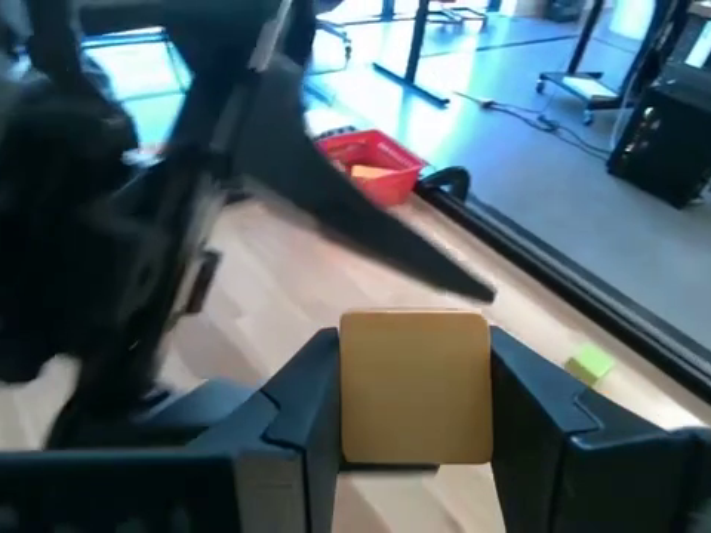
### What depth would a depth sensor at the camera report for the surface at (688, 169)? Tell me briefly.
Maybe 258 cm.

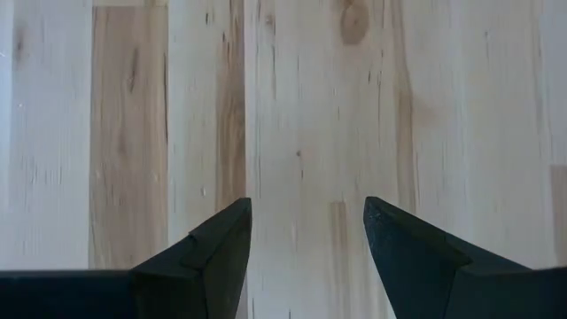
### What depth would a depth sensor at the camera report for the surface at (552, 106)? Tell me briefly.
Maybe 17 cm.

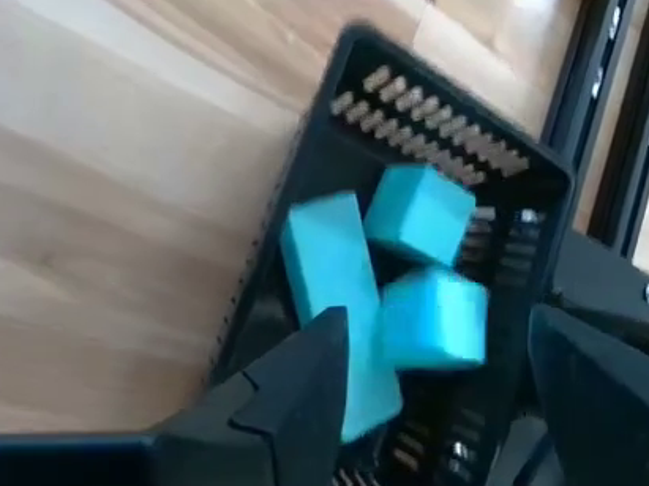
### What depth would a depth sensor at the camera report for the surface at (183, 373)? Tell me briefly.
Maybe 19 cm.

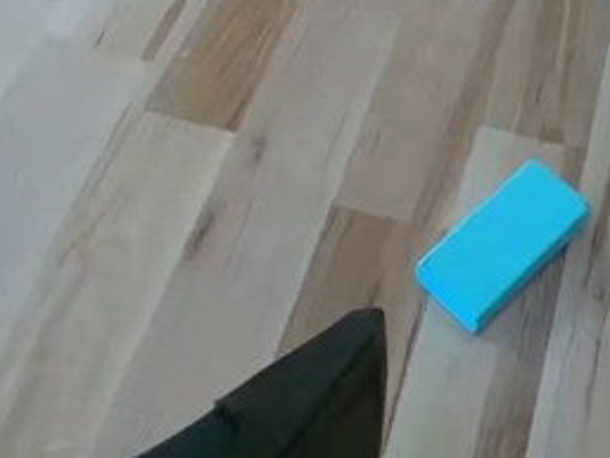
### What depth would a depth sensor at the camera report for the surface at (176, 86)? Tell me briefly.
Maybe 32 cm.

